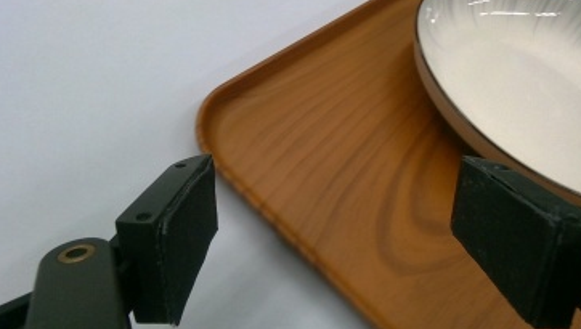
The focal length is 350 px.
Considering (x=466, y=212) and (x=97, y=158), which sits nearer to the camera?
(x=466, y=212)

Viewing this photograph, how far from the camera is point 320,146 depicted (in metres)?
0.179

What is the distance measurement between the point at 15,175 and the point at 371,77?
7.43 inches

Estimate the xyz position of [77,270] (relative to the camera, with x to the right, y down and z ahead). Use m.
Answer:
(-0.038, 0.019, 0.063)

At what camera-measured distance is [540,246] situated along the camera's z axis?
0.069 meters

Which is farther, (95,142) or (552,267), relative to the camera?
(95,142)

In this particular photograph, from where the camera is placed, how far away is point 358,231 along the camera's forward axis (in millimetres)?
157

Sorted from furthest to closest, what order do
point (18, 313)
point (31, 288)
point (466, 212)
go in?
1. point (31, 288)
2. point (466, 212)
3. point (18, 313)

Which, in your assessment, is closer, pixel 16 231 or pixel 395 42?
pixel 16 231

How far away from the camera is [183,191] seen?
3.16 inches

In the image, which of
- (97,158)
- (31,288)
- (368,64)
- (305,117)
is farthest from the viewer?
(368,64)

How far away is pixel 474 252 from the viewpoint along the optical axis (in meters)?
0.091

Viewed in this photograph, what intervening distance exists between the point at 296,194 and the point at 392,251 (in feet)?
0.165

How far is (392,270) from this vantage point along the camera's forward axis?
149mm

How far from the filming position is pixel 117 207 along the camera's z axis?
0.502 ft

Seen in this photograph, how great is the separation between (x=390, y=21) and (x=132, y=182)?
19.9cm

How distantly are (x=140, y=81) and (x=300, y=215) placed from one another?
0.376ft

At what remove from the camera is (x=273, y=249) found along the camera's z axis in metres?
0.151

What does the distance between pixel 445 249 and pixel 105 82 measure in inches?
7.52

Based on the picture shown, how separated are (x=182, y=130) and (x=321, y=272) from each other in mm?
98

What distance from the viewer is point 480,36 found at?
24.0cm

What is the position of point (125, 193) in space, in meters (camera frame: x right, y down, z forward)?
(-0.073, 0.013, 0.157)

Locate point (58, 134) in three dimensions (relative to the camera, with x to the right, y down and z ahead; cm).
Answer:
(-11.0, -1.4, 16.8)
